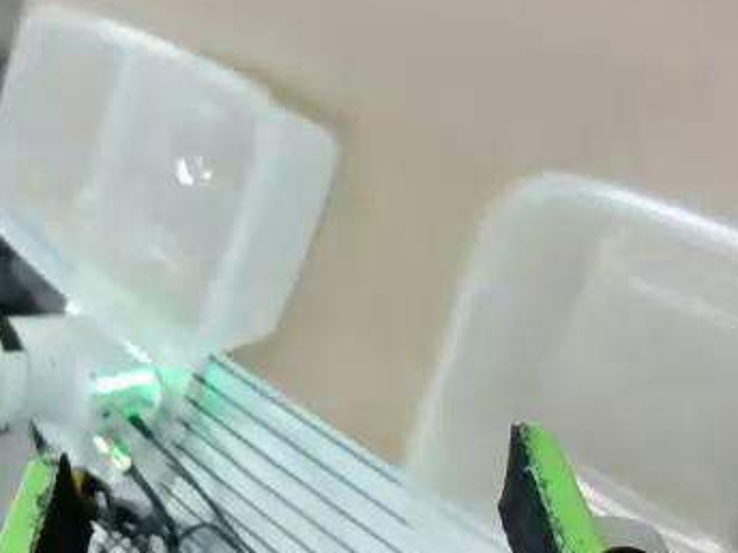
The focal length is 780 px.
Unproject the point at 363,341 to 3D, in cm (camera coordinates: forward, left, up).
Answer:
(54.0, 0.3, -4.5)

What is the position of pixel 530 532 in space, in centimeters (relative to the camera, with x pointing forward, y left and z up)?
(12.4, -2.8, -4.2)

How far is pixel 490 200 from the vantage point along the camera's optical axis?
0.487 m

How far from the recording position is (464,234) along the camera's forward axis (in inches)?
19.55

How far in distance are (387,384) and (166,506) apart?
0.434 meters

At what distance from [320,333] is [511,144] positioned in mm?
193

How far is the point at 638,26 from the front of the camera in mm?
429

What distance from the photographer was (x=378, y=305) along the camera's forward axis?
533 millimetres

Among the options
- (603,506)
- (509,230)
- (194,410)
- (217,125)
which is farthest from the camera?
(194,410)

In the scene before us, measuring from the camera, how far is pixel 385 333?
0.530m

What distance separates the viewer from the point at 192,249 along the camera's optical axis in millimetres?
636

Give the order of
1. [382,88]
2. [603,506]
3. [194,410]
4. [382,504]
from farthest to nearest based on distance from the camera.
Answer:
[194,410]
[382,504]
[382,88]
[603,506]

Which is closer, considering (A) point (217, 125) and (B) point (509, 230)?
(B) point (509, 230)

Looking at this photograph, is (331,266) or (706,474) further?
(331,266)

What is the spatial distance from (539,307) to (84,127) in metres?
0.491

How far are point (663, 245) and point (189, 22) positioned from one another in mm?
439

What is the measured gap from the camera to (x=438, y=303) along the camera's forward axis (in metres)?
0.508

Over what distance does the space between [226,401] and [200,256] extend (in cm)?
23.2

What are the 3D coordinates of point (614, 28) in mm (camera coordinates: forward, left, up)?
(438, -150, 147)

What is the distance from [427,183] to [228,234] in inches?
7.22

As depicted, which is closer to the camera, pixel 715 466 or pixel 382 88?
pixel 715 466

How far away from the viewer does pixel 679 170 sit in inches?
16.51

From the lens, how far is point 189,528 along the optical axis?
815mm
